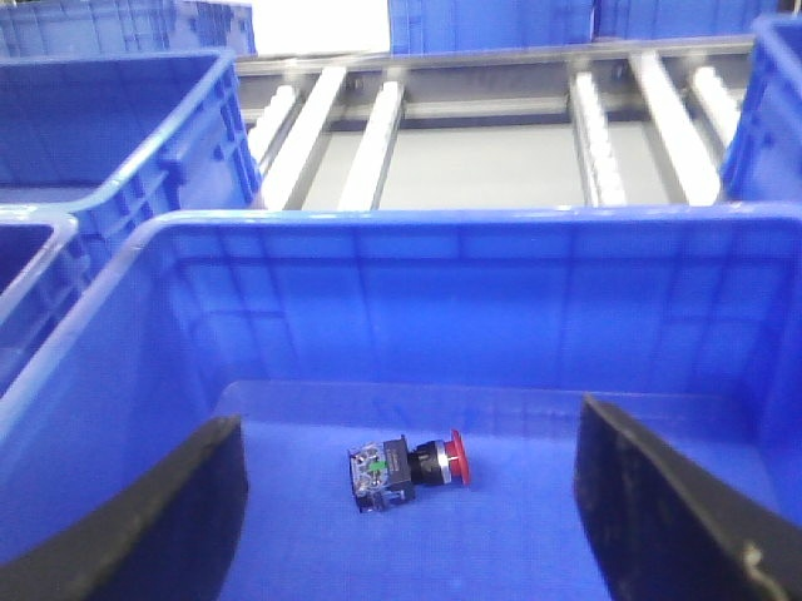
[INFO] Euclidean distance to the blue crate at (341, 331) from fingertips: 34 cm
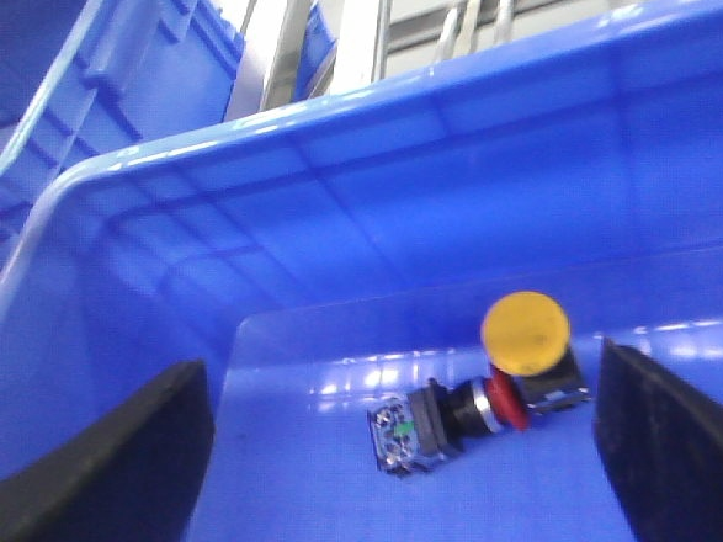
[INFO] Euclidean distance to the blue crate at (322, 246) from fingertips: 23 cm
